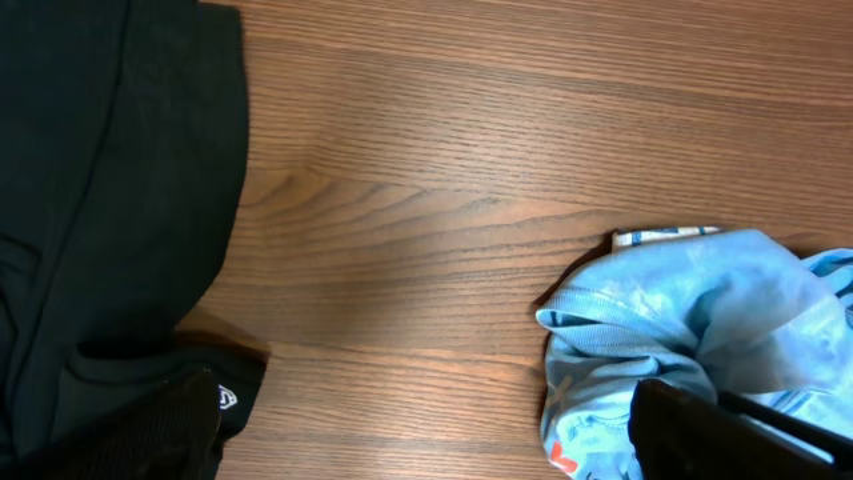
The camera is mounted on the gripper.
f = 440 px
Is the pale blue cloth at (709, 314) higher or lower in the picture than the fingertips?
In the picture, the pale blue cloth at (709, 314) appears higher than the fingertips.
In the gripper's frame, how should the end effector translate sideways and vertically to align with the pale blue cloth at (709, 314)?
In the gripper's frame, pointing the fingers straight at the pale blue cloth at (709, 314) calls for a shift of 20 cm to the right and 10 cm down.
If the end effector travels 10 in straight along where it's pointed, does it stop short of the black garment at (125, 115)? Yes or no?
no
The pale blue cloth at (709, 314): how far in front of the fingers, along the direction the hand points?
Approx. 17 cm.
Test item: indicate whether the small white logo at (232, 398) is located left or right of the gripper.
The answer is left.
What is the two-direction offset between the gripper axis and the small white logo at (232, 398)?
To line the gripper up with the small white logo at (232, 398) in its own frame, it should move 14 cm to the left and 16 cm down.
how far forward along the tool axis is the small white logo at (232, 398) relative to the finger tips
Close to 16 cm.
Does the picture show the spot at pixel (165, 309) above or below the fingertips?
The spot at pixel (165, 309) appears above the fingertips in the picture.
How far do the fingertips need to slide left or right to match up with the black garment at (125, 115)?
Roughly 20 cm to the left for the black garment at (125, 115).
